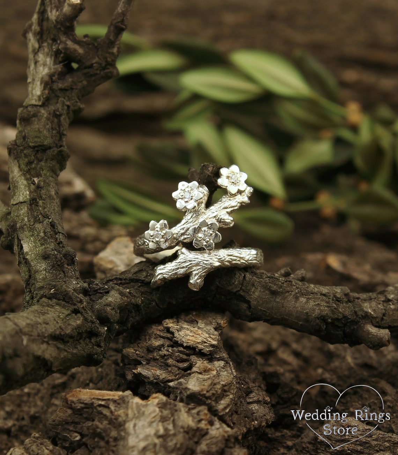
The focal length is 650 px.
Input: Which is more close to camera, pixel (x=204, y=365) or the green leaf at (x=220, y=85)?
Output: Pixel (x=204, y=365) is nearer the lens.
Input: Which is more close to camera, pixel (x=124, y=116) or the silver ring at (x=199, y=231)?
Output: The silver ring at (x=199, y=231) is nearer the lens.
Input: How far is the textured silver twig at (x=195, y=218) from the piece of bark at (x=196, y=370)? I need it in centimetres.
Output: 2.5 centimetres or so.
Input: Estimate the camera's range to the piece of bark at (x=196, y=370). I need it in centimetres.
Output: 9.7 centimetres from the camera.
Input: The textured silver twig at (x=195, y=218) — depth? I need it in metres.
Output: The camera is 0.107 metres from the textured silver twig at (x=195, y=218).
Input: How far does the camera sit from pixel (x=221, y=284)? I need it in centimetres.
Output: The depth is 10.6 centimetres.
